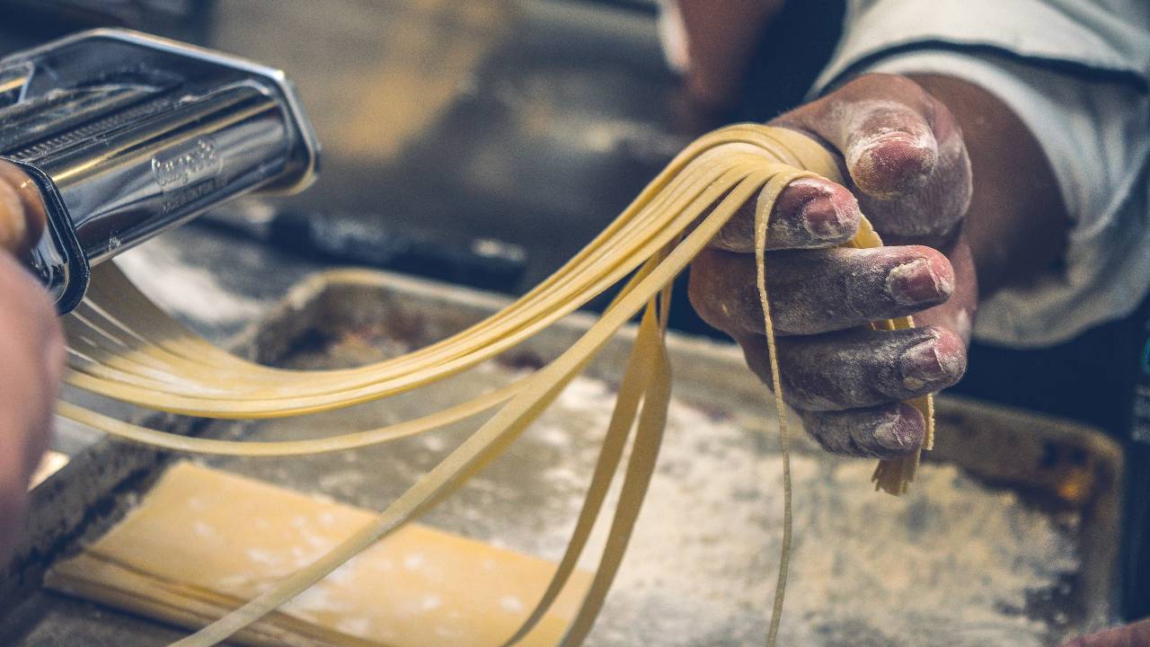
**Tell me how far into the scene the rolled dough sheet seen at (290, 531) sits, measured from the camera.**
50.6cm.

